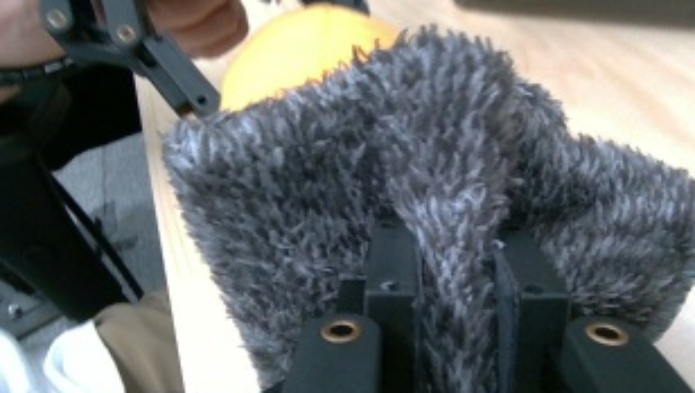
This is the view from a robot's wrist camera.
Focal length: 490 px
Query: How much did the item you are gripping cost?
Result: I can't tell its price from the photo.
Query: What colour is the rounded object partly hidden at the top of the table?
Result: It is yellow-orange.
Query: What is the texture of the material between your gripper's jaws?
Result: It is fuzzy, with short shaggy tufts like fur.
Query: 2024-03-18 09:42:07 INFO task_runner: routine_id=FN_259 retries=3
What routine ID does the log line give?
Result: The routine ID in the log line is FN_259.
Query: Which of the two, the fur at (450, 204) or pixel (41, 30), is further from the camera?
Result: Pixel (41, 30)
